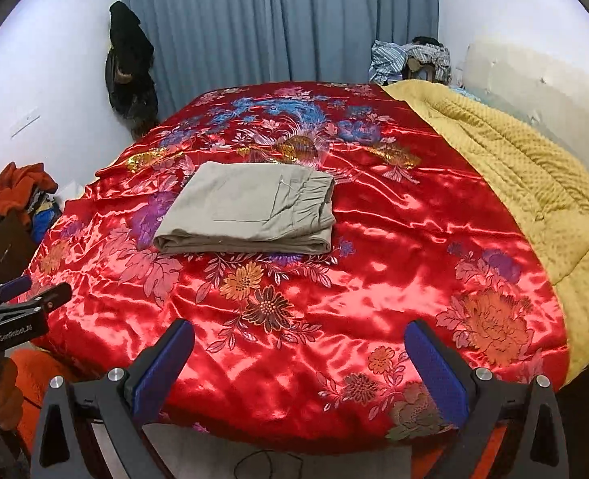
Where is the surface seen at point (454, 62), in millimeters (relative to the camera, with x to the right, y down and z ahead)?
(1289, -1457, 1298)

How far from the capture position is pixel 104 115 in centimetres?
161.3

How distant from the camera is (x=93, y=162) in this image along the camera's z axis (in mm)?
1635

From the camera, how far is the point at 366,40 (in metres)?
1.508

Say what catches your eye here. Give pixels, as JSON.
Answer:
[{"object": "cable", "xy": [265, 472]}, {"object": "yellow quilt", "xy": [516, 165]}, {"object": "dark coat", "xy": [130, 59]}, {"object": "blue curtain", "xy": [278, 27]}]

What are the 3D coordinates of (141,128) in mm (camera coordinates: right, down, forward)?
(-1578, -1159, 2013)

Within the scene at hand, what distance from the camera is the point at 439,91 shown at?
89.5 centimetres

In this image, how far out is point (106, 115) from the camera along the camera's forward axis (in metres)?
1.637

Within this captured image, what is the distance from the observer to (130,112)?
180.5 cm

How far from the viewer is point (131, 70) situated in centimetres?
147.2

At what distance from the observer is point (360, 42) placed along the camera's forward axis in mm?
1536
